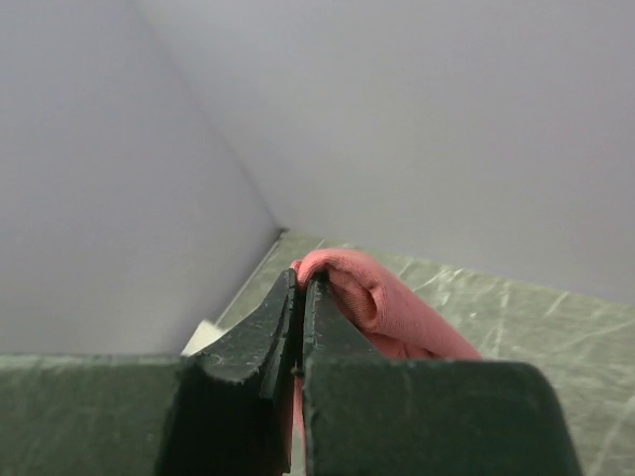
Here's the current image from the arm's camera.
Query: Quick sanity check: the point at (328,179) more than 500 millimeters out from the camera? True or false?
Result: True.
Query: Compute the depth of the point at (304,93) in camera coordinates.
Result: 683 millimeters.
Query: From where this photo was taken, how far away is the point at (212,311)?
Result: 997 millimeters.
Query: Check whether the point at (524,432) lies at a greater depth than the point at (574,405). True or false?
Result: False.
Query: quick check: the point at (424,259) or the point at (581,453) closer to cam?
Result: The point at (581,453).
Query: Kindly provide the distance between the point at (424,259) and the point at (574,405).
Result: 359 millimeters.
